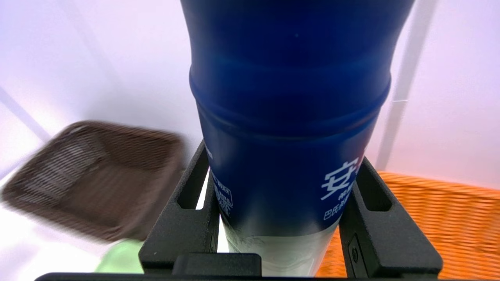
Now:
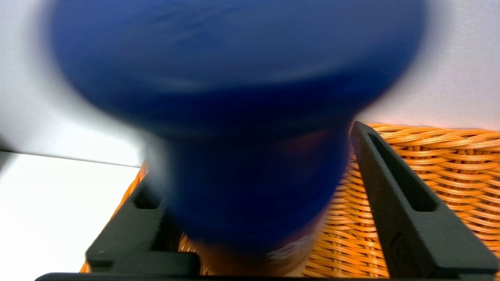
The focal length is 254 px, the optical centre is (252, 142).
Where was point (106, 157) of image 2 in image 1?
hidden
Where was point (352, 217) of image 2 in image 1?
hidden
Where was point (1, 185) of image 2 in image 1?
hidden
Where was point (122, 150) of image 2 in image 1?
hidden
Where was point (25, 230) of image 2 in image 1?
hidden
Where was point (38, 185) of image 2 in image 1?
hidden
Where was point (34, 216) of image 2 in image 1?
hidden
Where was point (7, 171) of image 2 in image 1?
hidden
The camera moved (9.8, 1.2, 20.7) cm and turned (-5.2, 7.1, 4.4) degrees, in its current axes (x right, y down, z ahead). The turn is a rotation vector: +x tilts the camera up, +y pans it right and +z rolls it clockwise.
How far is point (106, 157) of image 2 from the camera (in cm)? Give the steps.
Same point in image 1: hidden, so can't triangulate
Estimated depth ≈ 26.6 cm
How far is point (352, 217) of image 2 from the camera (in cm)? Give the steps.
Same point in image 1: hidden, so can't triangulate
Estimated depth ≈ 18.4 cm
